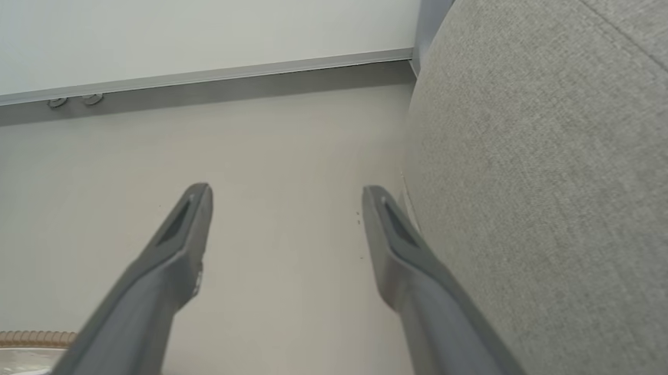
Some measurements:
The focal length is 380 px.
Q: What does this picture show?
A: Two grey gripper fingers reach over a plain, pale grey surface, with a large grey fabric-covered object on the right and a white panel along the top.
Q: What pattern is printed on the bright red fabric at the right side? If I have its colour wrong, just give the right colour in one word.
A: Grey
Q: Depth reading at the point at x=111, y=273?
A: It's roughly 17.3 inches from the lens.
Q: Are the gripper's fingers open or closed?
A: Open, with nothing between them
